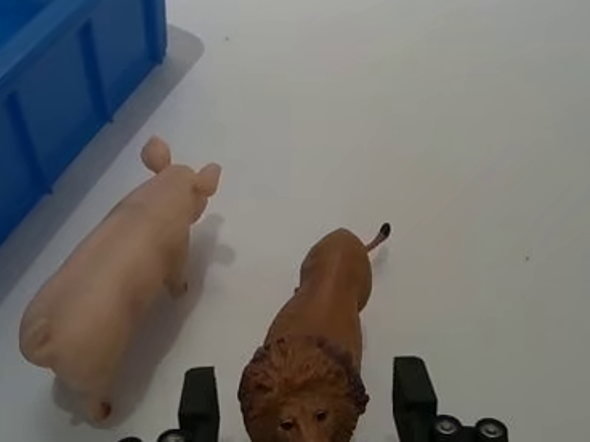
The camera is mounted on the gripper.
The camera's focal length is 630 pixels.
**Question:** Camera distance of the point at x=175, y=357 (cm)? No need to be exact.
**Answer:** 22 centimetres

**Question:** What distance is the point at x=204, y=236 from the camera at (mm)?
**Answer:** 254 millimetres

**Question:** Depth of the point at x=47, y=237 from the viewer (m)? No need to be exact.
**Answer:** 0.25 metres

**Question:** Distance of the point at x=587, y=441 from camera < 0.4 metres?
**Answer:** Yep

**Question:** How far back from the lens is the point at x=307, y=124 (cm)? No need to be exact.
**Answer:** 30 centimetres

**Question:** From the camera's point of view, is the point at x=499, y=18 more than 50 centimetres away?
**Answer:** Nope

